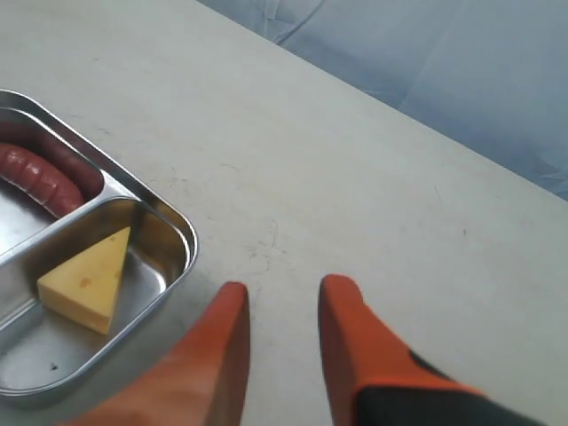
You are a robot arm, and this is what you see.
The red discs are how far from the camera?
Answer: No red discs in this image.
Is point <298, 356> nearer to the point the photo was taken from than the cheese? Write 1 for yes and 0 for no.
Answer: 0
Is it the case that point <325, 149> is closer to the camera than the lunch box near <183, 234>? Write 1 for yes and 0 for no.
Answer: 0
